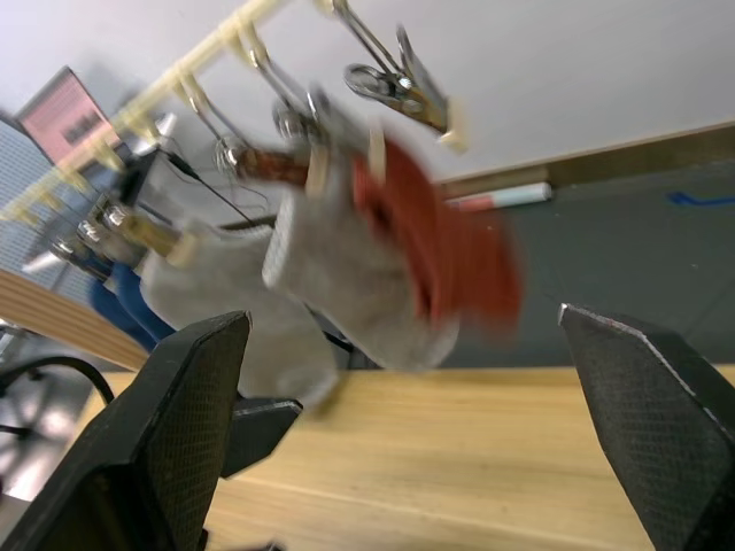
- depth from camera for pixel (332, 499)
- Around 0.347 m
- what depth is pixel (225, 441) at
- Around 0.088 m
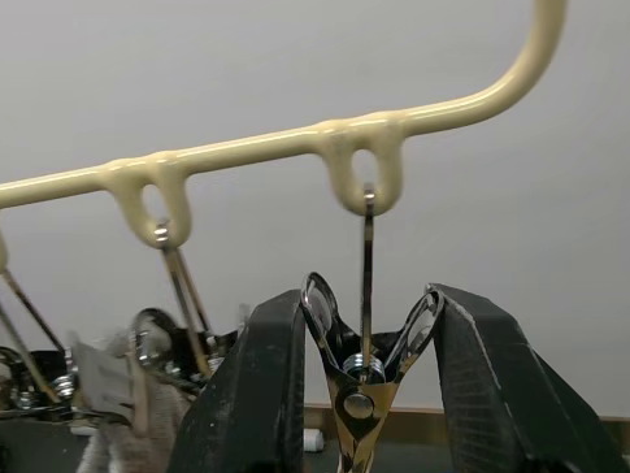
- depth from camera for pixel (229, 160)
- Around 0.122 m
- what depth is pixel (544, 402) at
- Around 0.064 m
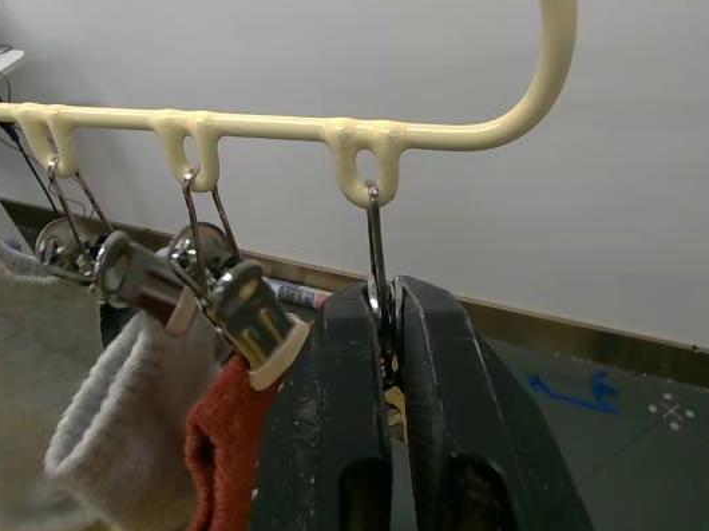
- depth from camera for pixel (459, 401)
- Around 0.066 m
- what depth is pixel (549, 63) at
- Around 0.093 m
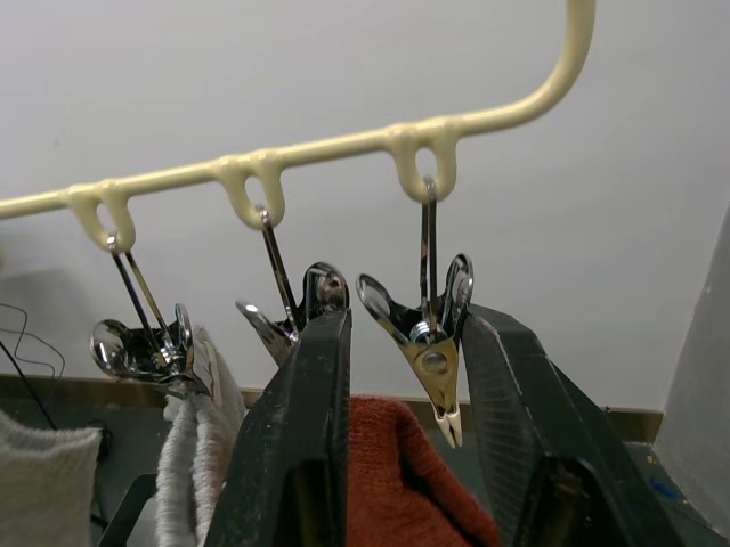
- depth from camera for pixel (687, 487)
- Around 0.860 m
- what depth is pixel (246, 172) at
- Around 0.127 m
